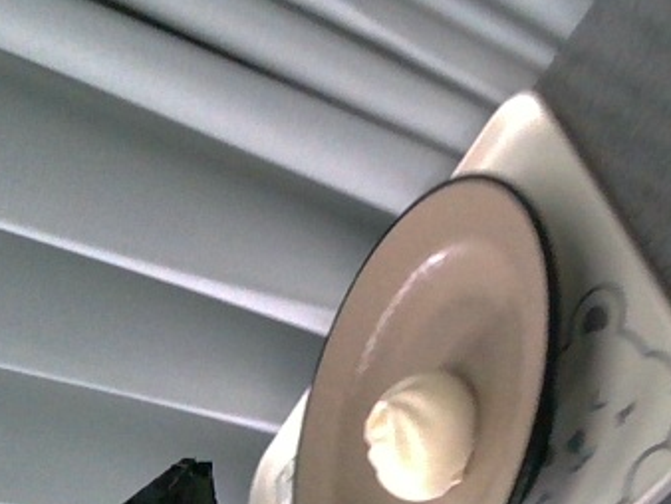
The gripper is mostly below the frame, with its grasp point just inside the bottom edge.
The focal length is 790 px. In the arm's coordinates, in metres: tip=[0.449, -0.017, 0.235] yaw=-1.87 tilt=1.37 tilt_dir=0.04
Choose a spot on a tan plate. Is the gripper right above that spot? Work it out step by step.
Tan plate: pixel (453, 292)
Going straight down, the gripper lands: right of the picture
Error right in the picture ≈ -0.186 m
Error up in the picture ≈ 0.200 m
Picture right, in the arm's axes = (cos(yaw), sin(yaw)) = (cos(-1.87), sin(-1.87)) = (-0.295, -0.956)
Picture up, in the arm's axes = (-sin(yaw), cos(yaw)) = (0.956, -0.295)
Move = error right × picture right + error up × picture up = -0.186 × (-0.295, -0.956) + 0.200 × (0.956, -0.295) = (0.246, 0.119) m
New position = tip + move = (0.449, -0.017) + (0.246, 0.119) = (0.695, 0.102) m
Distance to move = √(0.246² + 0.119²) = 0.273 m
Lined up (within 0.02 m)? 0.273 ≥ 0.02, so no
